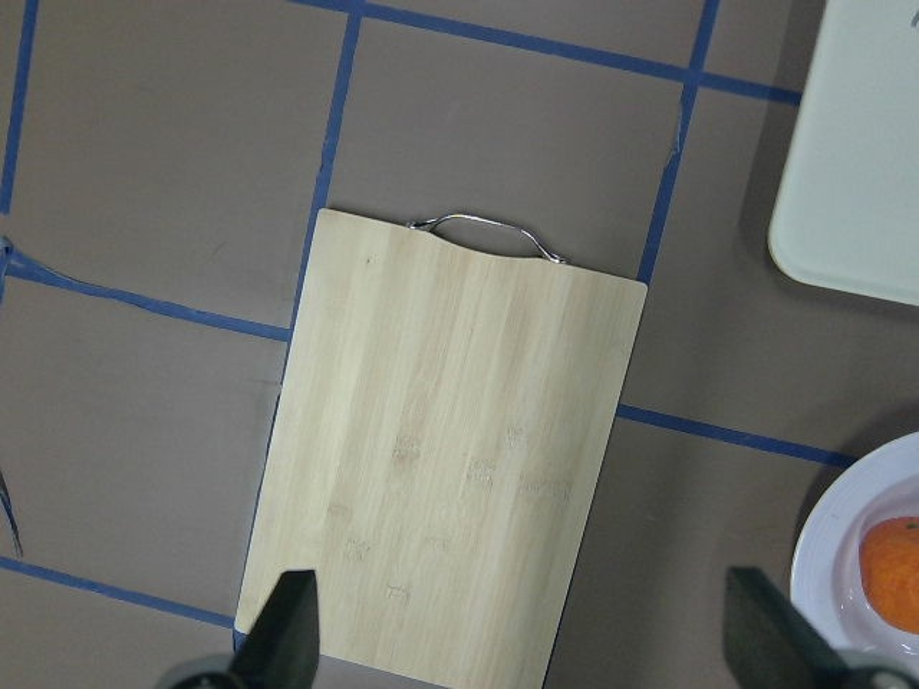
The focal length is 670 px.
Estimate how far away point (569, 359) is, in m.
0.481
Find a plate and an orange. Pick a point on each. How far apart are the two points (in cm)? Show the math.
Plate: pixel (876, 491), depth ≈ 45.6 cm
Orange: pixel (888, 553), depth ≈ 44.4 cm
Difference across the image ≈ 3.9 cm
Depth difference = 45.6 - 44.4 = 1.2 cm
Distance = √(difference across the image² + depth difference²) = √(3.9² + 1.2²) = 4.1 cm
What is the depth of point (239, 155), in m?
0.489
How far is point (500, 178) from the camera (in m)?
0.477
